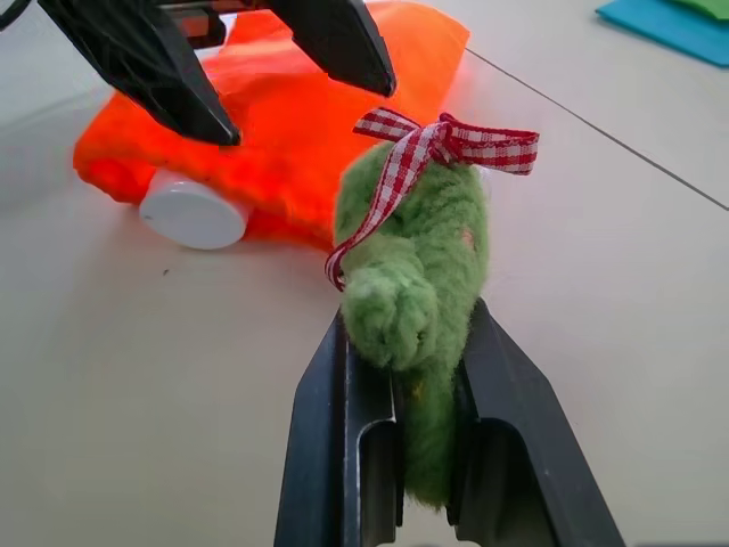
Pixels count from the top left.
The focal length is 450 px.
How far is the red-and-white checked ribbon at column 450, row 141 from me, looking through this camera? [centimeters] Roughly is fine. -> 9 centimeters.
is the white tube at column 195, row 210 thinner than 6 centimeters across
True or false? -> True.
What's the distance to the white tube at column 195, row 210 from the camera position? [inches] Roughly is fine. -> 7 inches.
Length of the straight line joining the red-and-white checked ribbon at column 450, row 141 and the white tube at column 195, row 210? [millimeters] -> 121 millimeters.
